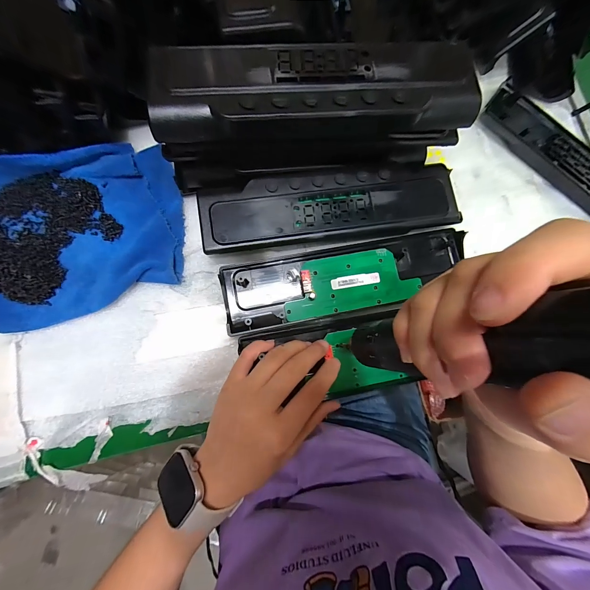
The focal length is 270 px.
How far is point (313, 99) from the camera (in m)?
0.194
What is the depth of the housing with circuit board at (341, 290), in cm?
26.7
